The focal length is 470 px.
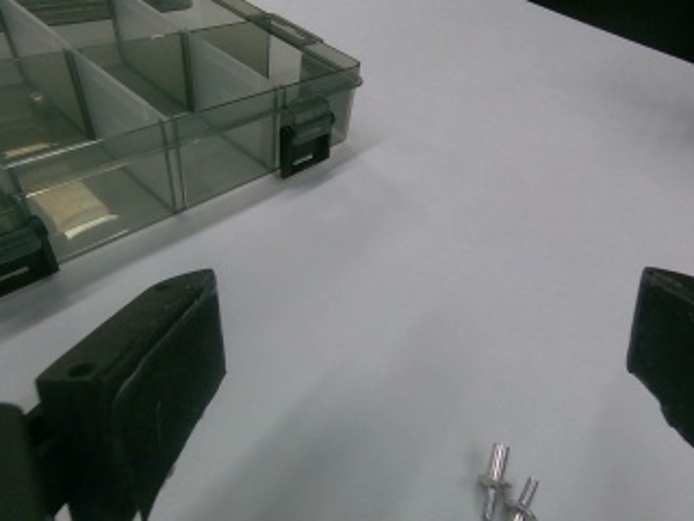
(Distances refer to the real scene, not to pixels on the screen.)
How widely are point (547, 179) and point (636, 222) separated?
50 millimetres

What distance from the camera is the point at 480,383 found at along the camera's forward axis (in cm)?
15.3

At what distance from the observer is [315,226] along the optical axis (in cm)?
19.5

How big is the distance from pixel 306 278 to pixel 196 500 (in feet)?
0.26

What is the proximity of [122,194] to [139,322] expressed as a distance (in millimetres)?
105

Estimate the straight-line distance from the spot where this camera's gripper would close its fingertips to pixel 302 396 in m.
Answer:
0.05

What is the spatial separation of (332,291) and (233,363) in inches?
1.74

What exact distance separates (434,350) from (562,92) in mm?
267

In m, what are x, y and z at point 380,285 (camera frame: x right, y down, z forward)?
(0.013, 0.009, 0.178)

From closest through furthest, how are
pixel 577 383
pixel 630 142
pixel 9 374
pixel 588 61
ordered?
pixel 9 374 → pixel 577 383 → pixel 630 142 → pixel 588 61

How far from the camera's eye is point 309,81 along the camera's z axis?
0.637ft

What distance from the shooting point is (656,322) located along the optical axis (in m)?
0.08

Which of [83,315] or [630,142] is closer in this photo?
[83,315]

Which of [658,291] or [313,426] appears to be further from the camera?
[313,426]

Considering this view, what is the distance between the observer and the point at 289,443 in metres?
0.13

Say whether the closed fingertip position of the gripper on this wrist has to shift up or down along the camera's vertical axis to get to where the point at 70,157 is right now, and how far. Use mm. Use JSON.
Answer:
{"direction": "up", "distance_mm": 37}

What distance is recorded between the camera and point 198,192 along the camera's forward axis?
18.8 centimetres

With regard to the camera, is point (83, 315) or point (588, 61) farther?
point (588, 61)

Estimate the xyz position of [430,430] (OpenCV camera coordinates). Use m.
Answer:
(0.025, 0.051, 0.139)

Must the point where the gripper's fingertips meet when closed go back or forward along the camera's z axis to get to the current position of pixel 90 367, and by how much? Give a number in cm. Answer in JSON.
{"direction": "back", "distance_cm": 5.1}

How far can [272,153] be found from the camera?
201 millimetres

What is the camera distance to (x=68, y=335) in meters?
0.15

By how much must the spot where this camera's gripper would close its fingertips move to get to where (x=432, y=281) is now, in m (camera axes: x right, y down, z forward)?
(0.016, 0.001, 0.070)

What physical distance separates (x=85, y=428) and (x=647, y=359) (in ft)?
0.30

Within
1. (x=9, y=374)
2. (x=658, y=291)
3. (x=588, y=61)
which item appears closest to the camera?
(x=658, y=291)

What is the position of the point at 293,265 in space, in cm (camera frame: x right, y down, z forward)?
(-1.9, 0.2, 17.8)

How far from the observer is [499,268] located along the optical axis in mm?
194
